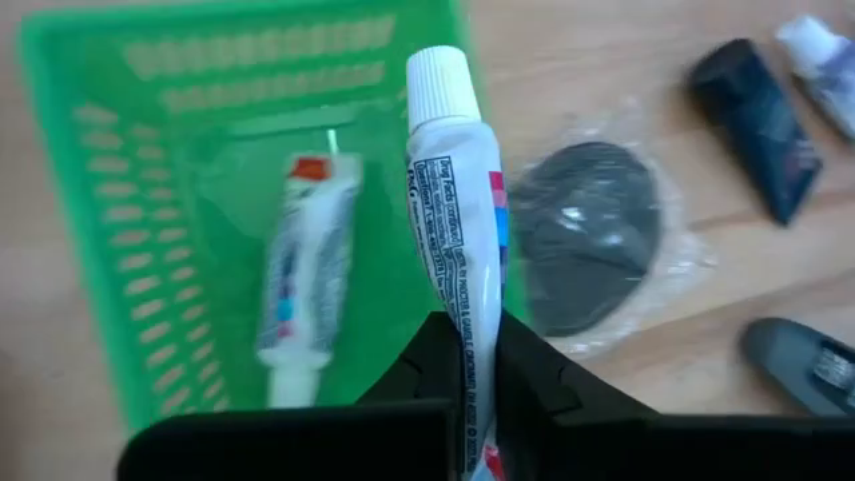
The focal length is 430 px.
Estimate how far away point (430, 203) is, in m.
0.092
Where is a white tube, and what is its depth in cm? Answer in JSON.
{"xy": [456, 193], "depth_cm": 9.0}
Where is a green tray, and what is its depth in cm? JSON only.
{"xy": [189, 92], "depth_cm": 14.5}
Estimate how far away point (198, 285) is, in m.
0.166
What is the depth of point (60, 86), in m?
0.109
